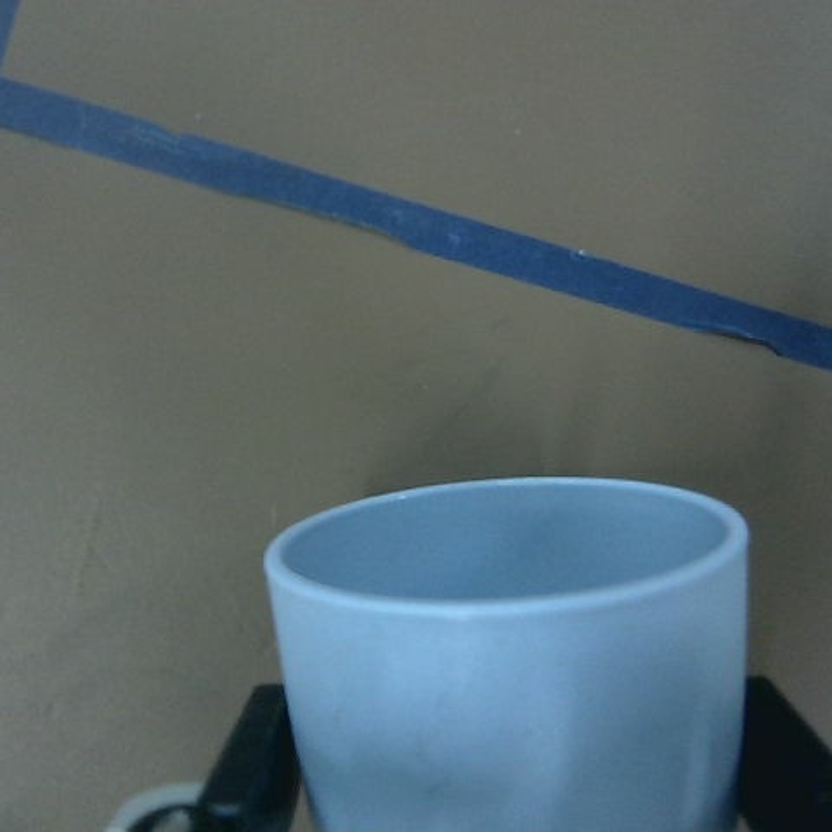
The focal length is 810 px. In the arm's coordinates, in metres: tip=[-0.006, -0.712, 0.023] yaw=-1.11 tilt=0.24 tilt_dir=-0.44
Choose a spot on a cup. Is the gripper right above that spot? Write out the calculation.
Cup: at (510, 650)
Going straight down, the gripper lands at: (507, 708)
Offset right in the picture ~ -0.013 m
Offset up in the picture ~ 0.024 m
Picture right, in the arm's axes = (cos(yaw), sin(yaw)) = (cos(-1.11), sin(-1.11)) = (0.445, -0.896)
Picture up, in the arm's axes = (-sin(yaw), cos(yaw)) = (0.896, 0.445)
Move = offset right * picture right + offset up * picture up = -0.013 * (0.445, -0.896) + 0.024 * (0.896, 0.445) = (0.016, 0.022) m
Goal = tip + move = (-0.006, -0.712) + (0.016, 0.022) = (0.010, -0.690) m
Distance to move = sqrt(0.016**2 + 0.022**2) = 0.027 m
Lined up (within 0.02 m)? 0.027 >= 0.02, so no
